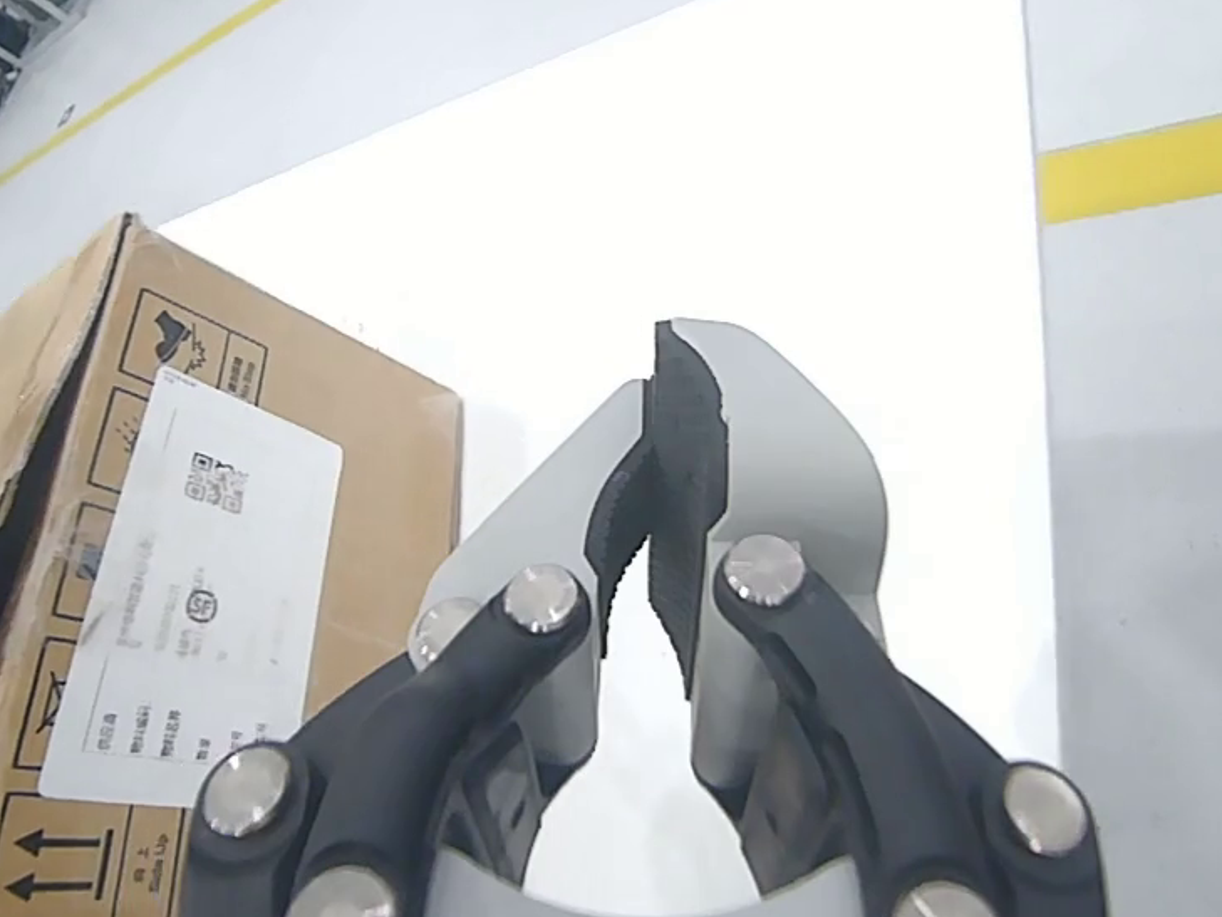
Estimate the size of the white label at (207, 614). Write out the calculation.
Actual size ≈ 12.4 cm
Opposite edges: (153, 804), (266, 413)
Apparent size = √((266 - 153)² + (804 - 413)²) = 407 px
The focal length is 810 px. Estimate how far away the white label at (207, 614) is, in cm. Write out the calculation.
Depth = focal length × actual size / apparent size = 810 × 12.4 / 407 = 24.7 cm
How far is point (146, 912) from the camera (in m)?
0.215
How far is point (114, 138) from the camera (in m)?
2.916
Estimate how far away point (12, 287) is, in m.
2.878
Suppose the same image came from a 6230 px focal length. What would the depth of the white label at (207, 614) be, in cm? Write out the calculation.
Depth = focal length × actual size / apparent size = 6230 × 12.4 / 407 = 189.8 cm
